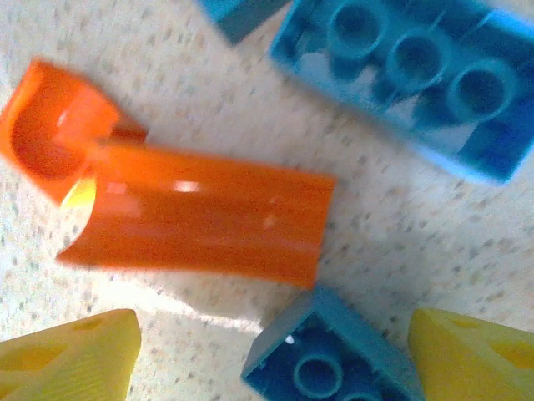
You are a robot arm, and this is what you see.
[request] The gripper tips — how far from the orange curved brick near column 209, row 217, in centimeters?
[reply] 3.6
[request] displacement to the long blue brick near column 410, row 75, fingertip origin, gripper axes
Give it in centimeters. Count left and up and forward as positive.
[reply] [-3.2, +6.5, +1.5]
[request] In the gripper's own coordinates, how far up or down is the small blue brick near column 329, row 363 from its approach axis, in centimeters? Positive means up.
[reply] -0.8
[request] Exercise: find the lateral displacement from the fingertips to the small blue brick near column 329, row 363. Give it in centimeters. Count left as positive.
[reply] -1.6
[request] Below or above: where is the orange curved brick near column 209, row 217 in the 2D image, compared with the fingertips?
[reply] above
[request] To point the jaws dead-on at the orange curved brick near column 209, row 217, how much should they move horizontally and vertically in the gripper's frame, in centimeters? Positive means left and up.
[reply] [+1.8, +2.9]
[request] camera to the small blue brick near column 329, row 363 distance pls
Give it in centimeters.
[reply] 9.1
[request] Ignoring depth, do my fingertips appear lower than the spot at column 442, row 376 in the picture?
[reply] no
